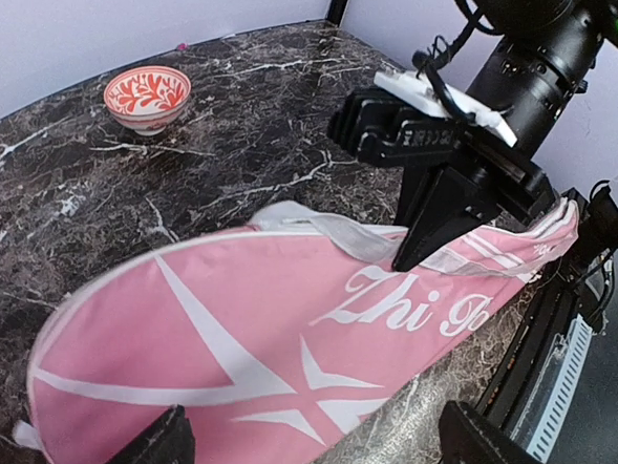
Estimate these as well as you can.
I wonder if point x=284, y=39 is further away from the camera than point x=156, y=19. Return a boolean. True
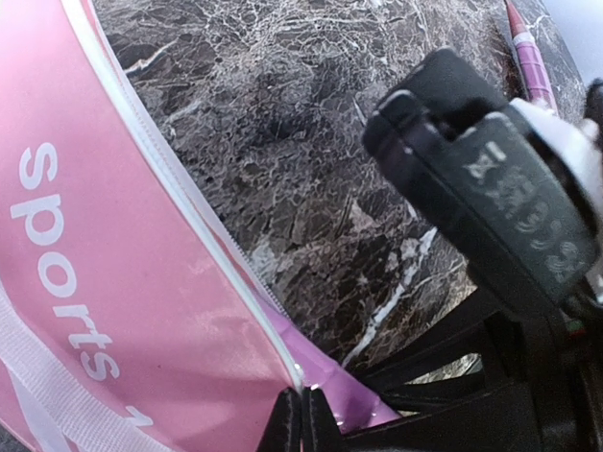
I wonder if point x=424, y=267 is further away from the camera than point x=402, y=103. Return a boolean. True
